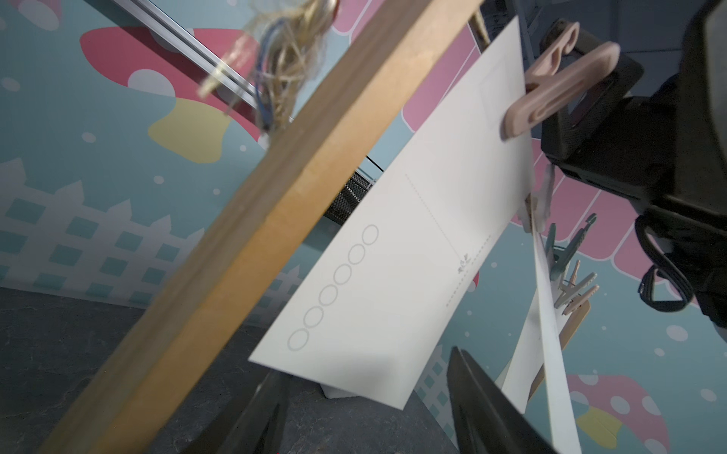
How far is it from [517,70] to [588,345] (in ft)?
2.663

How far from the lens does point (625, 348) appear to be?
60.6 centimetres

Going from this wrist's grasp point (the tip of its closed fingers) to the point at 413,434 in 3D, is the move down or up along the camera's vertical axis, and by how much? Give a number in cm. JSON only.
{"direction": "down", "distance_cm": 45.5}

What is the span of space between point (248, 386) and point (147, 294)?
0.579m

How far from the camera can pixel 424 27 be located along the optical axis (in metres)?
0.065

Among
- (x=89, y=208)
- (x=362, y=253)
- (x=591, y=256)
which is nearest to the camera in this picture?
(x=362, y=253)

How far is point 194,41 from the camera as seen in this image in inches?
14.97

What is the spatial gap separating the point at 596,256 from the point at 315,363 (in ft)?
2.933

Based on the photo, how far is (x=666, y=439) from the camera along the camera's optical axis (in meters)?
0.525

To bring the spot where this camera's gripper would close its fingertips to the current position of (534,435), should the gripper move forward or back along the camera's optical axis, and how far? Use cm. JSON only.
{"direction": "back", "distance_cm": 3.5}

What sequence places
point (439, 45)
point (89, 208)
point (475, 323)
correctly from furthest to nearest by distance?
point (475, 323) > point (89, 208) > point (439, 45)

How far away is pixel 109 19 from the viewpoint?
34.2cm

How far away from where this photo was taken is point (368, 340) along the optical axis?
111 millimetres

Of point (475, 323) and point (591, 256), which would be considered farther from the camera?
point (475, 323)

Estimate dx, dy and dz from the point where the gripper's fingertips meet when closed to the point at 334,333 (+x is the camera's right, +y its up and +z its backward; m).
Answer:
(-0.012, 0.011, 0.000)

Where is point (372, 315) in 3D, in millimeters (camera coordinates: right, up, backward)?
(2, -38, -107)

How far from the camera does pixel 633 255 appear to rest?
652 mm

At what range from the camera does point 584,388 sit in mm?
627

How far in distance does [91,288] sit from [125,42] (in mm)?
379

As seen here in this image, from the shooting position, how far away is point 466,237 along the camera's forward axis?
0.144m

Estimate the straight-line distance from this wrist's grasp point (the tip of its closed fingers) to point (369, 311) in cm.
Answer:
1.8

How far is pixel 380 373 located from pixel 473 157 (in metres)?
0.108

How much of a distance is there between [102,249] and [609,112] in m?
0.673

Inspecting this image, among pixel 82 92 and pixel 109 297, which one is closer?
pixel 82 92

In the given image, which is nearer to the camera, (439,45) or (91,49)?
(439,45)

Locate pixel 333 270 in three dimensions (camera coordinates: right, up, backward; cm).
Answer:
(-1.2, -1.6, -8.7)

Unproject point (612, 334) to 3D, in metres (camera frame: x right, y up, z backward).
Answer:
(0.609, -0.267, -0.629)
